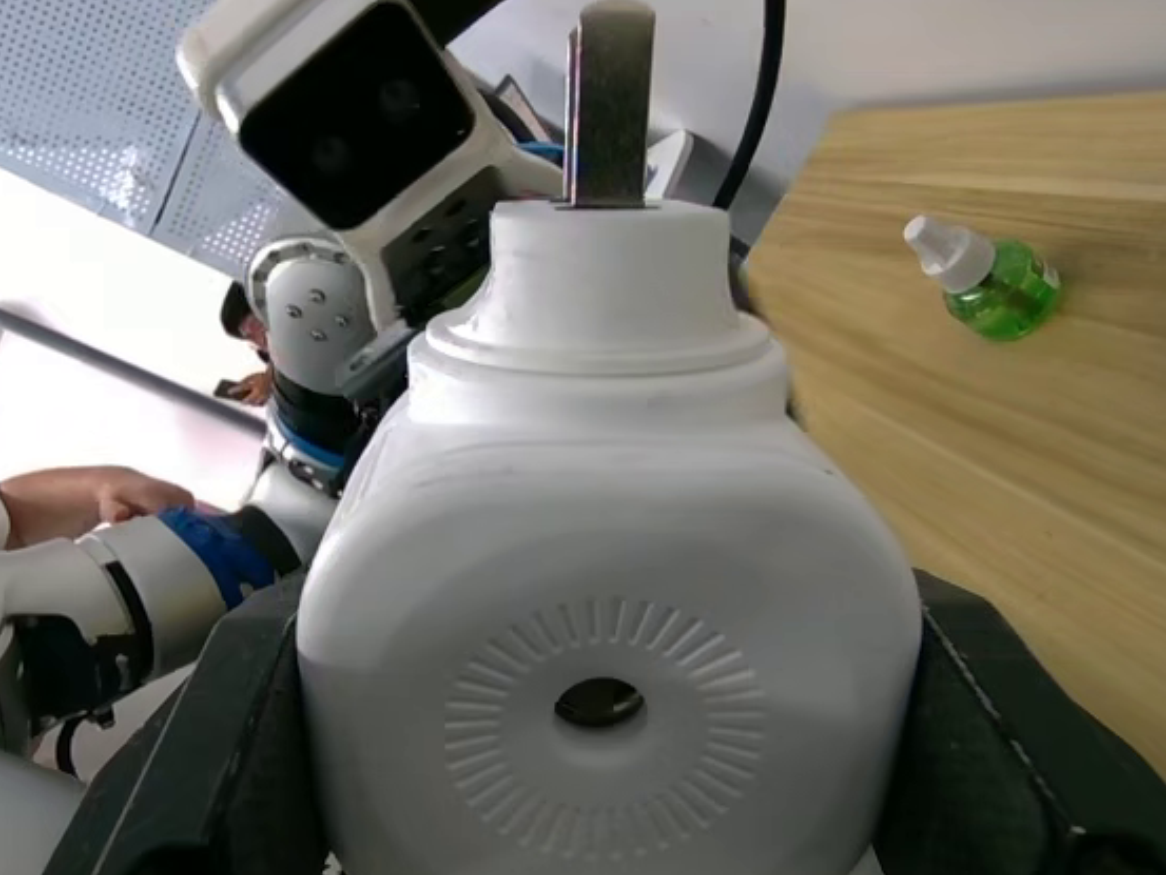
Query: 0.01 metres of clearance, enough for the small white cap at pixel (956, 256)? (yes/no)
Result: no
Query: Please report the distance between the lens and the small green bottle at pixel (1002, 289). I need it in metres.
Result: 0.396 metres
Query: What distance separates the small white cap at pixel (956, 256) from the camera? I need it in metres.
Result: 0.391 metres
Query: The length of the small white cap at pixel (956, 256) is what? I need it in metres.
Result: 0.044 metres
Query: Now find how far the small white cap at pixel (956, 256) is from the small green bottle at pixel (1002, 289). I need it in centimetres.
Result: 3.0 centimetres
